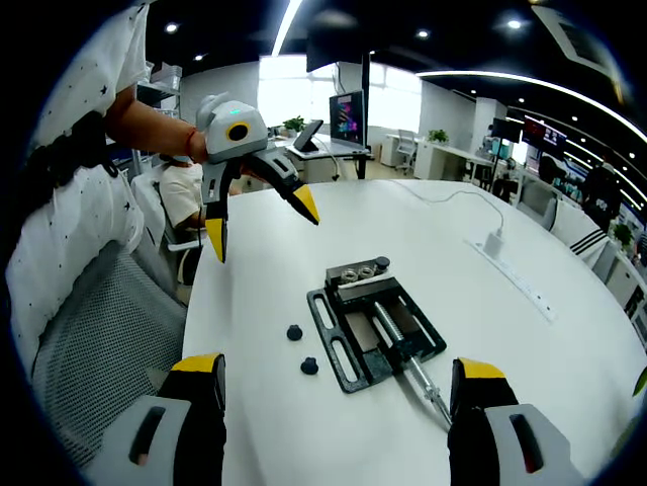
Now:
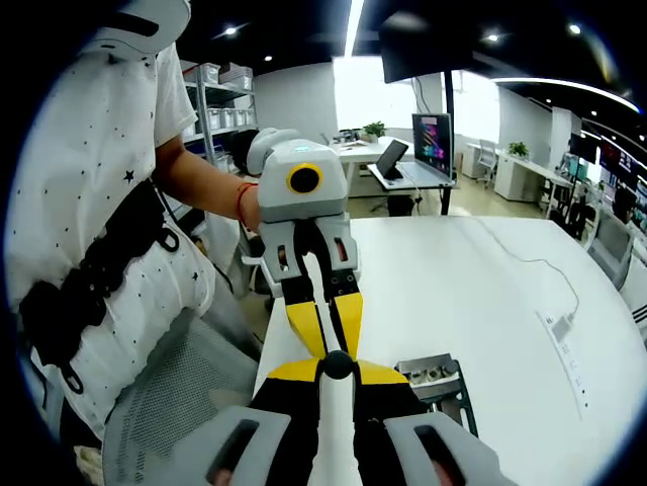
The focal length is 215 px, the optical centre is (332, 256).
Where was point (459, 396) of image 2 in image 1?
[405, 303]
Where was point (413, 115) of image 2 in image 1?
[331, 99]
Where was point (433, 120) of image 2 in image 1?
[348, 99]
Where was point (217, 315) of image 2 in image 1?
[144, 260]
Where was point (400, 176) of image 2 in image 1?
[316, 149]
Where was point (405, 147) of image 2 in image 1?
[321, 122]
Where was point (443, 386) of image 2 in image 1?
[377, 284]
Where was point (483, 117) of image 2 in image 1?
[404, 110]
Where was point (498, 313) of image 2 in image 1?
[424, 240]
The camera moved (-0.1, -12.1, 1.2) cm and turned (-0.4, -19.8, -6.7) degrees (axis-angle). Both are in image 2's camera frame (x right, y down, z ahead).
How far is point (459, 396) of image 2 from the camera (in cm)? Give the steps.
Same point in image 1: (405, 303)
Lens distortion: too large to triangulate
Depth by eye ≈ 22.1 cm
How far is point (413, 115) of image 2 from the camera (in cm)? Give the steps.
Same point in image 1: (331, 99)
Lens distortion: too large to triangulate
Depth by eye ≈ 73.7 cm
